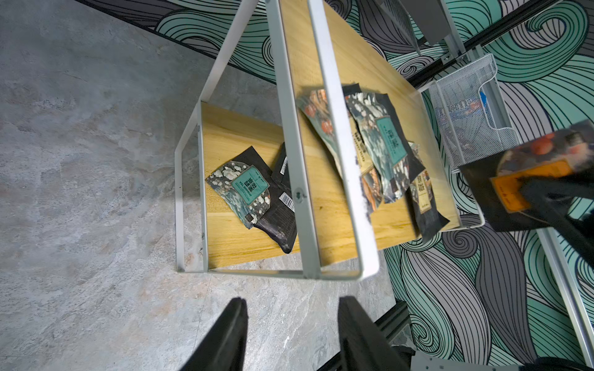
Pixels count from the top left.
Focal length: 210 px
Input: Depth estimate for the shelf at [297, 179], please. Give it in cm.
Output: about 11.1 cm
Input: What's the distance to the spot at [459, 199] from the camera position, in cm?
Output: about 67.6 cm
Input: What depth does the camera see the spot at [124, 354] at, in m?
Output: about 0.282 m
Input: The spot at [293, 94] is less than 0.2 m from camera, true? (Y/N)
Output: Y
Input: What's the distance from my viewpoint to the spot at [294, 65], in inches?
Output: about 5.0 in
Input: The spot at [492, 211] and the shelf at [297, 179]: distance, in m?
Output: about 0.256 m
